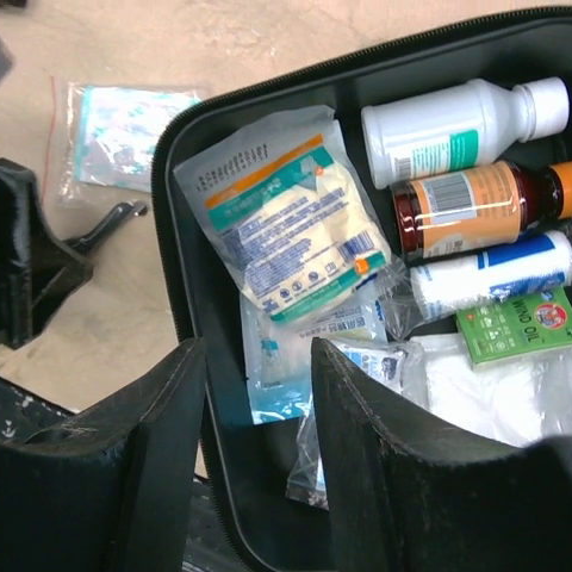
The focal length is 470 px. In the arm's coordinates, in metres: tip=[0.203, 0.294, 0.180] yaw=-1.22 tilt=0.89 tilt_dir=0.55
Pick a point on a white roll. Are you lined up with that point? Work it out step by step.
White roll: at (539, 262)
Spot straight below the gripper: (315, 320)
Gap right in the picture: about 0.120 m
Gap up in the picture: about 0.033 m
Picture right, in the arm's axes = (cos(yaw), sin(yaw)) = (cos(-1.22), sin(-1.22)) = (0.344, -0.939)
Picture up, in the arm's axes = (-sin(yaw), cos(yaw)) = (0.939, 0.344)
Move = gap right * picture right + gap up * picture up = 0.120 * (0.344, -0.939) + 0.033 * (0.939, 0.344) = (0.072, -0.101) m
New position = tip + move = (0.203, 0.294) + (0.072, -0.101) = (0.275, 0.193) m
Distance to move = sqrt(0.072^2 + (-0.101)^2) = 0.124 m
Lined up (within 0.02 m)? 0.124 >= 0.02, so no
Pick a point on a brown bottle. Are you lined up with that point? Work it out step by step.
Brown bottle: at (472, 209)
Spot straight below the gripper: (315, 320)
Gap right in the picture: about 0.084 m
Gap up in the picture: about 0.060 m
Picture right, in the arm's axes = (cos(yaw), sin(yaw)) = (cos(-1.22), sin(-1.22)) = (0.344, -0.939)
Picture up, in the arm's axes = (-sin(yaw), cos(yaw)) = (0.939, 0.344)
Move = gap right * picture right + gap up * picture up = 0.084 * (0.344, -0.939) + 0.060 * (0.939, 0.344) = (0.085, -0.058) m
New position = tip + move = (0.203, 0.294) + (0.085, -0.058) = (0.288, 0.236) m
Distance to move = sqrt(0.085^2 + (-0.058)^2) = 0.103 m
Lined up (within 0.02 m)? 0.103 >= 0.02, so no
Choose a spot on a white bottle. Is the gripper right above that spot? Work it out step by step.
White bottle: at (459, 128)
Spot straight below the gripper: (315, 320)
Gap right in the picture: about 0.077 m
Gap up in the picture: about 0.101 m
Picture right, in the arm's axes = (cos(yaw), sin(yaw)) = (cos(-1.22), sin(-1.22)) = (0.344, -0.939)
Picture up, in the arm's axes = (-sin(yaw), cos(yaw)) = (0.939, 0.344)
Move = gap right * picture right + gap up * picture up = 0.077 * (0.344, -0.939) + 0.101 * (0.939, 0.344) = (0.121, -0.038) m
New position = tip + move = (0.203, 0.294) + (0.121, -0.038) = (0.324, 0.256) m
Distance to move = sqrt(0.121^2 + (-0.038)^2) = 0.127 m
Lined up (within 0.02 m)? 0.127 >= 0.02, so no
